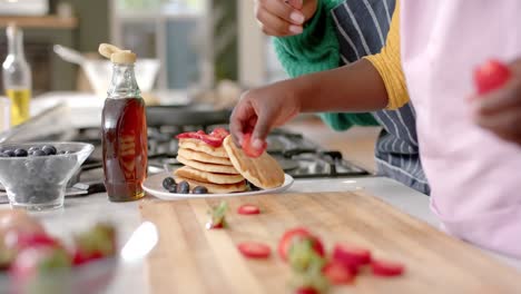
Estimate the glass syrup bottle at (x=124, y=129)'s real width, not how big it looks in the image. Give it in m. Just the number.
=> 0.06
I need the length of the cork stopper. Give it in m. Just the number.
=> 0.05
Sanity check: how long is the stack of pancakes really, in m? Just the number.
=> 0.11
How long do you think the white plate is, in m? Just the number.
=> 0.21
How long is the glass syrup bottle at (x=124, y=129) from one end to the other, in m? Just the number.
=> 0.21
